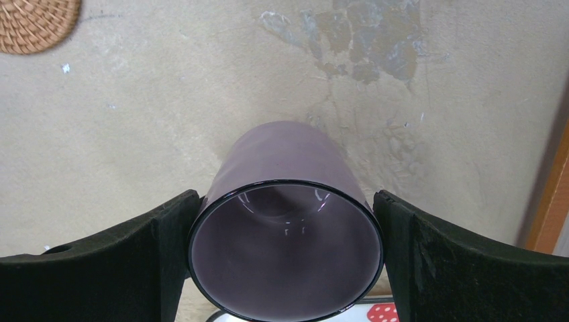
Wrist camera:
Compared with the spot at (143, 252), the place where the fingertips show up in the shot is higher.
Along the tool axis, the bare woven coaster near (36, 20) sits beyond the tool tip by 11 centimetres.
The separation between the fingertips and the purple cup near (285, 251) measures 4 centimetres.
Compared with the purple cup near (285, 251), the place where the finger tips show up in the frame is higher.
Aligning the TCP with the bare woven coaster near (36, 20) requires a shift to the left.
